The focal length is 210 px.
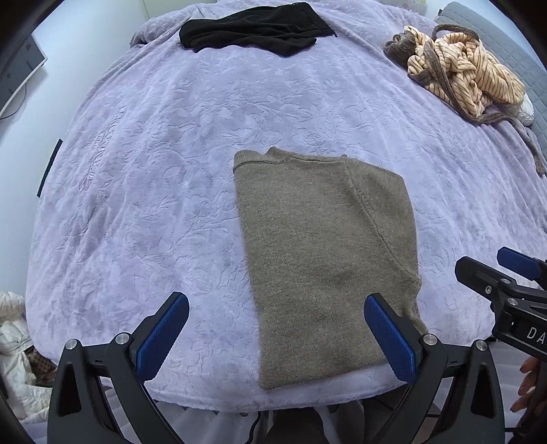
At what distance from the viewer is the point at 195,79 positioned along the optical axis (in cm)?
36.6

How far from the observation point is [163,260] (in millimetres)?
258

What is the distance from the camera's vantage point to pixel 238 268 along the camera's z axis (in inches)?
9.94

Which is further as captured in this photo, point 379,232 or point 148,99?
point 148,99

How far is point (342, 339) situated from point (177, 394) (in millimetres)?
220

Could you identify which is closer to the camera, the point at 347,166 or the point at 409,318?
the point at 409,318

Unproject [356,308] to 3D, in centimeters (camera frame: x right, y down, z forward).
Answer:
(8.7, 8.1, 20.2)

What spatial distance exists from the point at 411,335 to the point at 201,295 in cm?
23.6

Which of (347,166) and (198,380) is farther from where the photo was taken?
(347,166)

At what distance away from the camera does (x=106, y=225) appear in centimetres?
27.6

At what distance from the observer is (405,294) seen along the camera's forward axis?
0.21 metres

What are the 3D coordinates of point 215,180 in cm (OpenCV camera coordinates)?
(-8.7, -7.6, 29.5)

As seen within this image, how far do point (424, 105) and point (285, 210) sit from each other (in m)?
0.52

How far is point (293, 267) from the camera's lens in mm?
200

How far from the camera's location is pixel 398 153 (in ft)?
1.07

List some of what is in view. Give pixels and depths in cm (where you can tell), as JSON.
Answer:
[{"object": "folded olive-brown knit sweater", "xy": [321, 259], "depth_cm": 21.0}, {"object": "lilac bedspread", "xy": [154, 178], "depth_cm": 29.6}, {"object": "black garment", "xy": [253, 32]}]

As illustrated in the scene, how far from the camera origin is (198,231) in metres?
0.27

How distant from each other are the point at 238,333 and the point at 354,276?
147 mm
